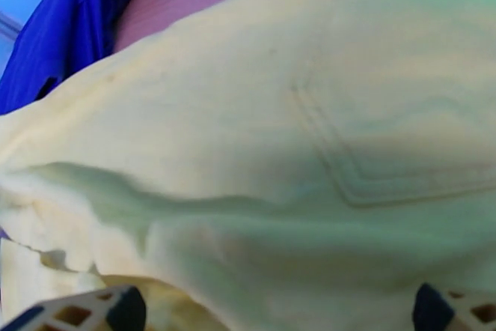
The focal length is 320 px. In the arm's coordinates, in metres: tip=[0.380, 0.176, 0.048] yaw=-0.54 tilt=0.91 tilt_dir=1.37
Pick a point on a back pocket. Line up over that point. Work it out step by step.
Back pocket: at (423, 141)
Going straight down, the gripper lands at: (317, 297)
Offset right in the picture ≈ 0.048 m
Offset up in the picture ≈ 0.058 m
Picture right, in the arm's axes = (cos(yaw), sin(yaw)) = (cos(-0.54), sin(-0.54)) = (0.858, -0.514)
Picture up, in the arm's axes = (-sin(yaw), cos(yaw)) = (0.514, 0.858)
Move = offset right × picture right + offset up × picture up = 0.048 × (0.858, -0.514) + 0.058 × (0.514, 0.858) = (0.071, 0.025) m
Goal = tip + move = (0.380, 0.176) + (0.071, 0.025) = (0.451, 0.201) m
Distance to move = √(0.071² + 0.025²) = 0.075 m
Lined up already (within 0.02 m)? 0.075 ≥ 0.02, so no
